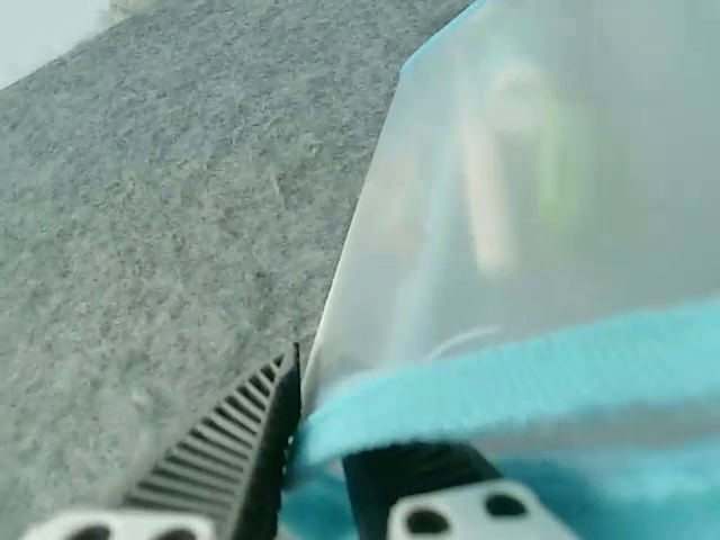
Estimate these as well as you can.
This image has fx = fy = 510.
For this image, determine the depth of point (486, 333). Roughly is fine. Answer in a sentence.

Looking through the camera, point (486, 333) is about 16 cm away.

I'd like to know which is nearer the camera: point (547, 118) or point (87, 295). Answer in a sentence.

Of point (87, 295) and point (547, 118), the one nearer the lens is point (547, 118).

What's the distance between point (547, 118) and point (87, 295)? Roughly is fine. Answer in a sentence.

From point (547, 118) to point (87, 295) it is 21 cm.

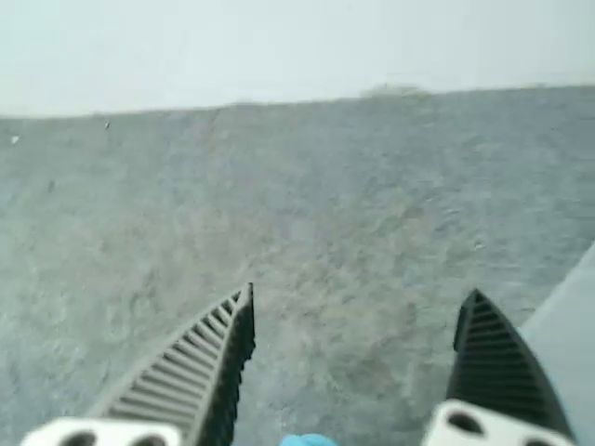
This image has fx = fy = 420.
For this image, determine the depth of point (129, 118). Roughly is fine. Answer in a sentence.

Looking through the camera, point (129, 118) is about 46 cm away.

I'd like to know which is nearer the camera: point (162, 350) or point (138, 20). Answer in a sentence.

Of point (138, 20) and point (162, 350), the one nearer the lens is point (162, 350).

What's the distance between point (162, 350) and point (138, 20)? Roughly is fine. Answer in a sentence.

From point (162, 350) to point (138, 20) it is 45 cm.

